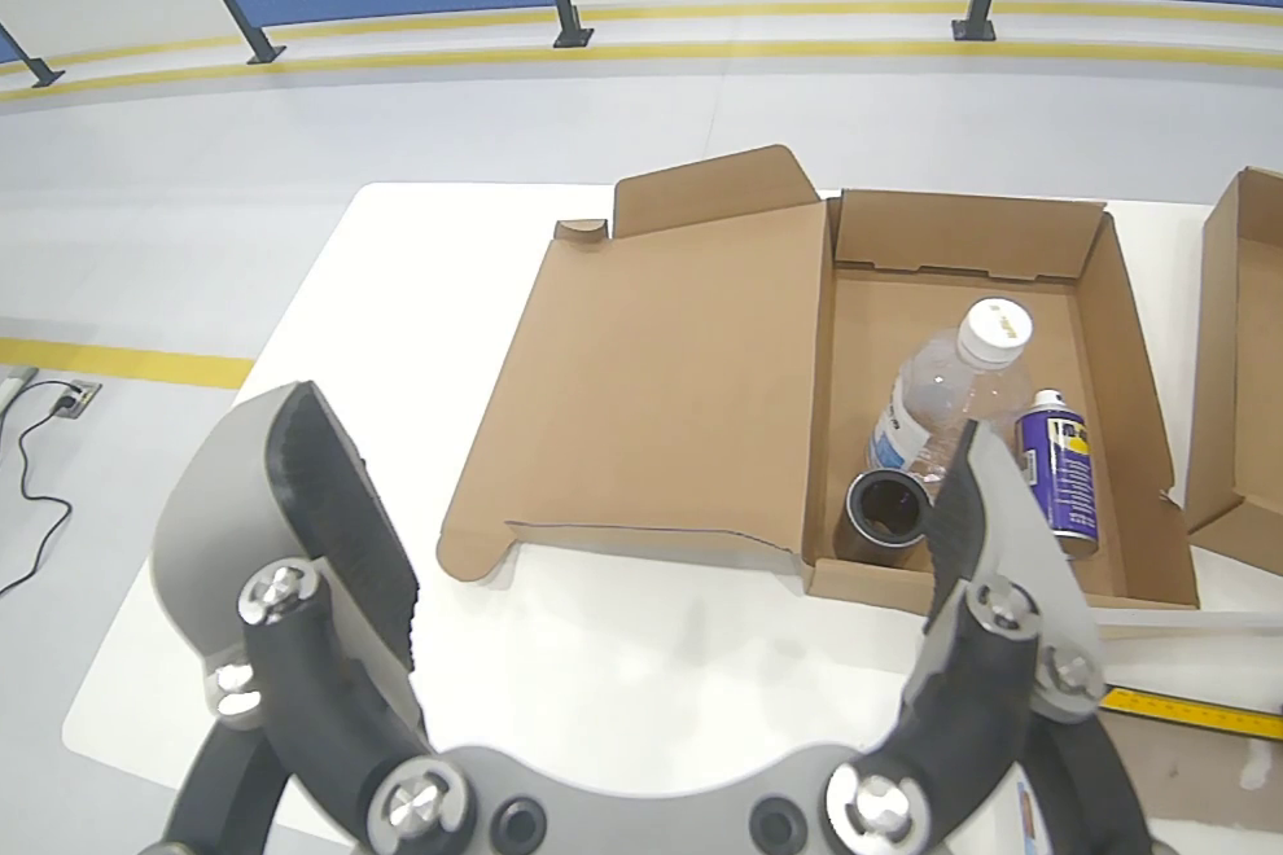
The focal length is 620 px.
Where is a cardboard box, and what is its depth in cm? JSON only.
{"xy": [704, 360], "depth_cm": 47.2}
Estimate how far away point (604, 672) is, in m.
0.407
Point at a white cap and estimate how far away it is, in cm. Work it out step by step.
Position in the image: (998, 327)
Edges: (975, 366), (1011, 301)
Span in the image = √((1011 − 975)² + (366 − 301)²) = 74 px
Physical span ≈ 3.6 cm
Depth = focal length × physical span / span in the image = 620 × 3.6 / 74 = 30.2 cm
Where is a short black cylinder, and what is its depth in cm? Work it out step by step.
Position in the image: (883, 521)
Edges: (872, 563), (894, 469)
Span in the image = √((894 − 872)² + (563 − 469)²) = 97 px
Physical span ≈ 5.8 cm
Depth = focal length × physical span / span in the image = 620 × 5.8 / 97 = 37.1 cm
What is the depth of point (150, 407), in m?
1.618
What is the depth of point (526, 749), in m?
0.388
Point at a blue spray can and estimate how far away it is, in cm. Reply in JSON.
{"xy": [1055, 450], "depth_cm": 39.9}
